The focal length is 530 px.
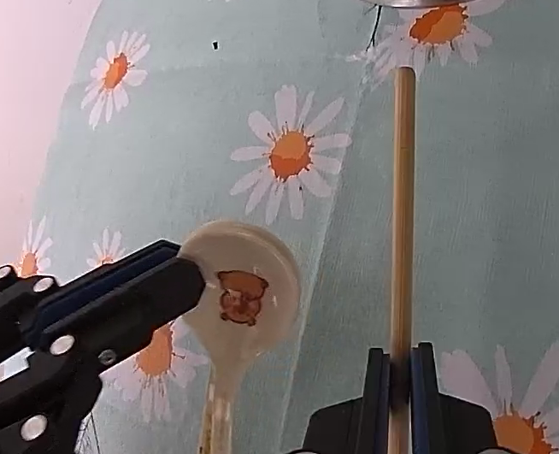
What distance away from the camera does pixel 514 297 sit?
0.477ft

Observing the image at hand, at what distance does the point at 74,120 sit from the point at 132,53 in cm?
5.8

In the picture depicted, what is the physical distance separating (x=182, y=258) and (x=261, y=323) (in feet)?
0.110

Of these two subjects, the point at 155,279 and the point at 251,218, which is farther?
the point at 251,218

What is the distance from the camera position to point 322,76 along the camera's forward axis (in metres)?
0.204

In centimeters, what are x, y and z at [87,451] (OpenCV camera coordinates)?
(-10.8, 11.6, 24.9)

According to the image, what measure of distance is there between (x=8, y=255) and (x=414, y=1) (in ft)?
4.763

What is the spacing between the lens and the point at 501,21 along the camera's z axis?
164 mm

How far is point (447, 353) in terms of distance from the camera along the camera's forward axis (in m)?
0.154

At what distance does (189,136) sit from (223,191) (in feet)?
0.128

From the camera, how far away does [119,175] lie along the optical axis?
0.269 metres

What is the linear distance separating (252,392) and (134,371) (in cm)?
7.1

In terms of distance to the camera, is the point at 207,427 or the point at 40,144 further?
the point at 40,144

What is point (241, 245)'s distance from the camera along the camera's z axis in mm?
162

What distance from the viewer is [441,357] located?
0.508ft

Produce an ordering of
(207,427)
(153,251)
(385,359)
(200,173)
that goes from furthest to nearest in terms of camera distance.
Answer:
(200,173)
(207,427)
(153,251)
(385,359)

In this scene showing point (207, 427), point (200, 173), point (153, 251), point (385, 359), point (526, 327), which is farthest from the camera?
point (200, 173)

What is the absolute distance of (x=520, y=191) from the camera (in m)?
0.150

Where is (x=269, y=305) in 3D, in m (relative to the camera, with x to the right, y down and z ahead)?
(-0.003, 0.025, 0.168)

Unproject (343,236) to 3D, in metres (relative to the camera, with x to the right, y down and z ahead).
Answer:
(0.022, 0.003, 0.184)

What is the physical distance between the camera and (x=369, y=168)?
183 millimetres

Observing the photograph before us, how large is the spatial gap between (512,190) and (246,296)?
0.091 metres

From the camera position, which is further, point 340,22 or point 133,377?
point 133,377
